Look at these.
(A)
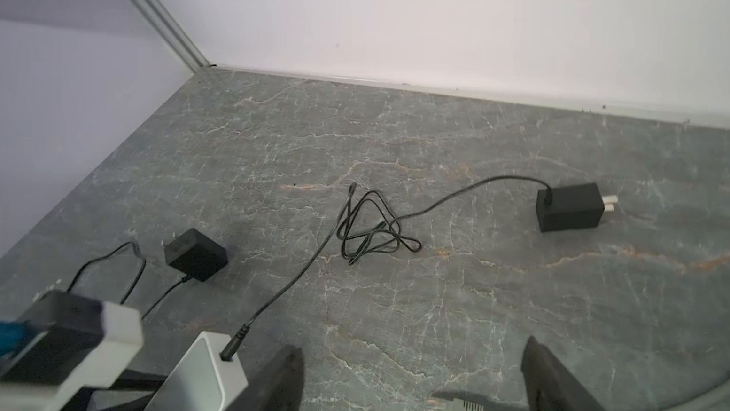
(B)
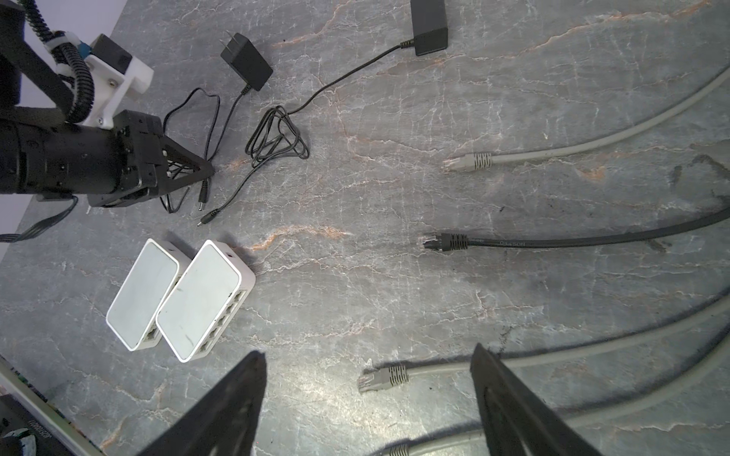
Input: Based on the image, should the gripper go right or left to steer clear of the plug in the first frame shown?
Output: left
